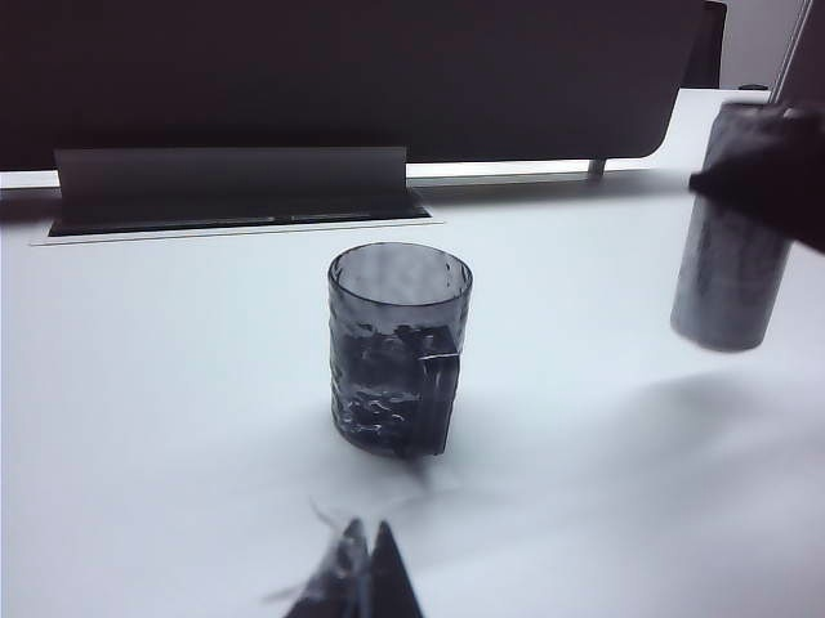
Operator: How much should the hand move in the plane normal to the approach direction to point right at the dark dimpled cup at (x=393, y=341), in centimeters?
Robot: left by 0.7 centimeters; down by 7.4 centimeters
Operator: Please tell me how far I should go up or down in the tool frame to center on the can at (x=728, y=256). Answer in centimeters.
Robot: down by 5.9 centimeters
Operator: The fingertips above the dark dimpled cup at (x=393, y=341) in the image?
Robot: no
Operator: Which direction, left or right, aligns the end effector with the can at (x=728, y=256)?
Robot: right
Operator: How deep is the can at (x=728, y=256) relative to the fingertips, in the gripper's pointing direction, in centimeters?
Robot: 25.1 centimeters
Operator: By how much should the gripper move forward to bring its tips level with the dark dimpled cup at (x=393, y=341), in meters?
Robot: 0.180 meters
